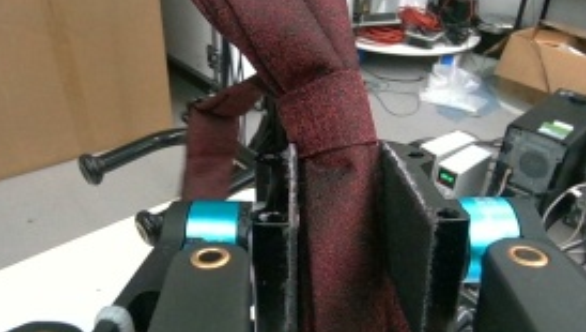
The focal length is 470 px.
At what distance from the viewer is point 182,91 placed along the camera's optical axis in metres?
2.198

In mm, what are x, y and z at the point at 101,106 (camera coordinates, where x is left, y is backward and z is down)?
(710, -1717, -223)

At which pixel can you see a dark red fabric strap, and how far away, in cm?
[334, 189], 9.6 cm

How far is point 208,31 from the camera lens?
1992 mm

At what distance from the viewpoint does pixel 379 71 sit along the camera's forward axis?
261.8cm

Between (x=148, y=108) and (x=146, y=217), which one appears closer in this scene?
(x=146, y=217)

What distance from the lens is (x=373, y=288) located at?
9.8cm

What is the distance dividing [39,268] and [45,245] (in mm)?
1081

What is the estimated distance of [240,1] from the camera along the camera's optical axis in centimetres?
8.8

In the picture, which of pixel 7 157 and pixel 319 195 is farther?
pixel 7 157

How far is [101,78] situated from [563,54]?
1938 millimetres

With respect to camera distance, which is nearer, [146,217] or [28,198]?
[146,217]

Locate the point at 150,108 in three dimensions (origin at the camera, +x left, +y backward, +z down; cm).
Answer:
(56.4, -184.1, -23.0)

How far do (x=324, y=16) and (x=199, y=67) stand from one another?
6.963 feet

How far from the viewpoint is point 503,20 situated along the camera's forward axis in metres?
2.854

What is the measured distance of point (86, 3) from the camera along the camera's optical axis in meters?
1.523

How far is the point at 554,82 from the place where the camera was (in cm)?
210.5

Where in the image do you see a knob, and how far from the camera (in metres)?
(127, 157), 0.189 metres

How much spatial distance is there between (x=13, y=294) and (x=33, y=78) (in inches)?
54.12
